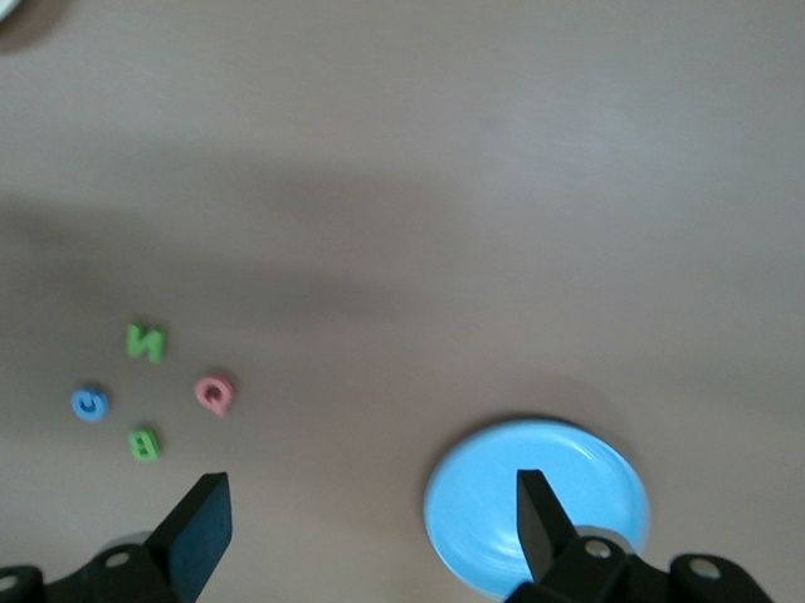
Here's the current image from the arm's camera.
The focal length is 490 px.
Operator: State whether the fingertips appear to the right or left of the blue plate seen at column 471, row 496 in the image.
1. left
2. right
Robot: 1
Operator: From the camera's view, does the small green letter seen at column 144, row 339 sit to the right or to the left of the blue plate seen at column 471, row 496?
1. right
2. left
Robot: 2
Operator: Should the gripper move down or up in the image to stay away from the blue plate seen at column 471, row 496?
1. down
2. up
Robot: 2
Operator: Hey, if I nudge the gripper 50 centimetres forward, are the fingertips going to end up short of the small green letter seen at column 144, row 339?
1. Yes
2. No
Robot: 2
